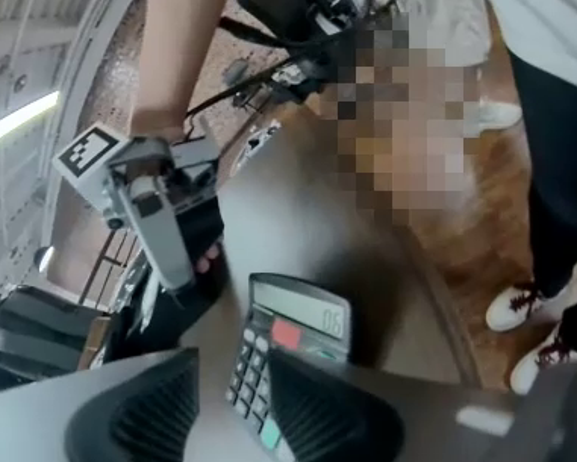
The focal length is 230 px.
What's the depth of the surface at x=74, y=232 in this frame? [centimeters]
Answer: 365.4
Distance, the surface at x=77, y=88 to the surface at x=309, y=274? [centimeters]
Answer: 422.2
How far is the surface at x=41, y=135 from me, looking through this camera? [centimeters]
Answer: 215.4
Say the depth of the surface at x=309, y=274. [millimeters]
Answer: 275
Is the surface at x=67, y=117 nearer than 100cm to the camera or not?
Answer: Nope.
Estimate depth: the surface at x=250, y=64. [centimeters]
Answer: 270.6
